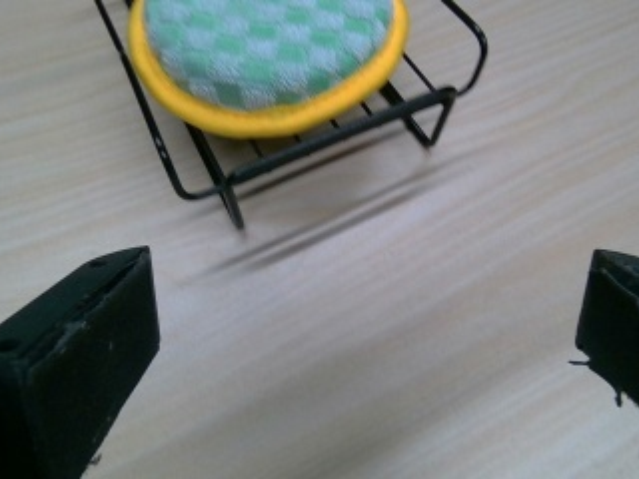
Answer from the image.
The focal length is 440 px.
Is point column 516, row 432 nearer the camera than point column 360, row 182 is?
yes
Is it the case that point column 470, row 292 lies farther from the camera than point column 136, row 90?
no
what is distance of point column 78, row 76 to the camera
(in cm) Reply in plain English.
From the lens, point column 78, row 76 is about 24.2 cm away.
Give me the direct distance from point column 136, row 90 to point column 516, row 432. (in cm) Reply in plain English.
Point column 136, row 90 and point column 516, row 432 sit about 24.2 cm from each other.
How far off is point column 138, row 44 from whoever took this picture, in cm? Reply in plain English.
Looking through the camera, point column 138, row 44 is about 18.0 cm away.
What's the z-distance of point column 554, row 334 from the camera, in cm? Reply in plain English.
In camera coordinates, point column 554, row 334 has a depth of 18.6 cm.
